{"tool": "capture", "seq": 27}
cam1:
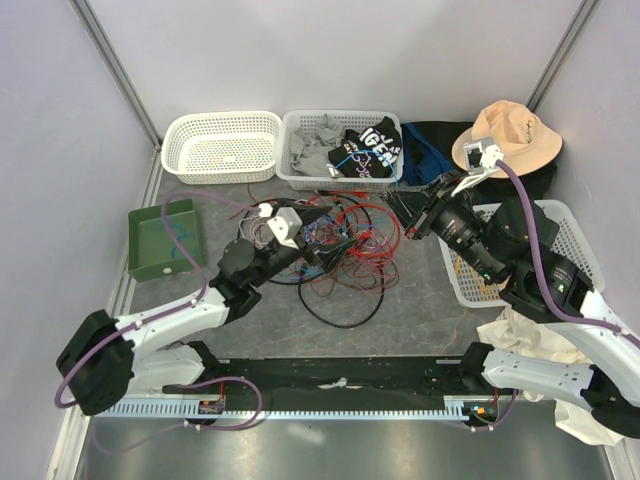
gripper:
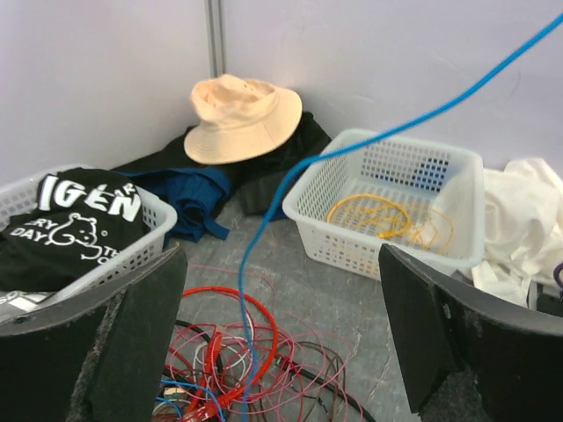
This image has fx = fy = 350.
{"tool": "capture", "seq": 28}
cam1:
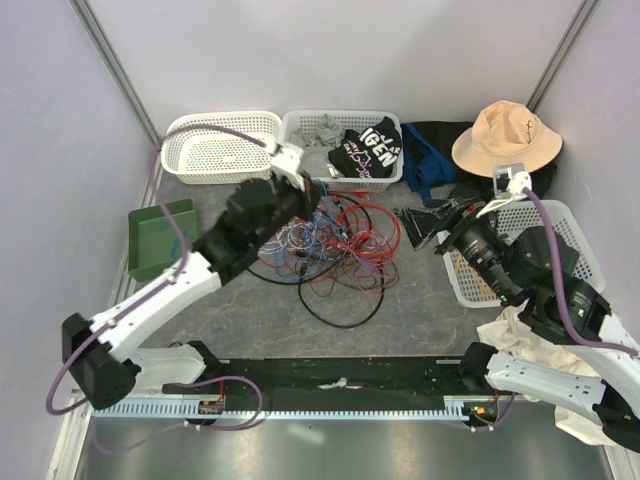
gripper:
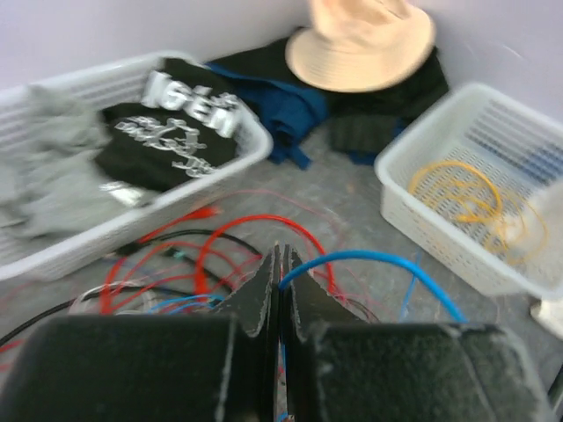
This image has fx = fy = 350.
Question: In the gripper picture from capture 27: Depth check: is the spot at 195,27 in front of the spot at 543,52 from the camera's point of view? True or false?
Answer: false

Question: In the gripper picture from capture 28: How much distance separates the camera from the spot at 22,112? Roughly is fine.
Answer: 45 cm

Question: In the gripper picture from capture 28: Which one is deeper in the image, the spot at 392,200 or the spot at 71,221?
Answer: the spot at 392,200

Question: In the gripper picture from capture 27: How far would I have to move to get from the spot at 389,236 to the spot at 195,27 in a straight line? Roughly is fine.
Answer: 60 cm

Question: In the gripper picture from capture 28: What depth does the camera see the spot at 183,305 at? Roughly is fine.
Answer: 42 cm

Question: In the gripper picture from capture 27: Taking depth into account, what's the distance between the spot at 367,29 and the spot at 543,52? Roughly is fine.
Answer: 28 cm

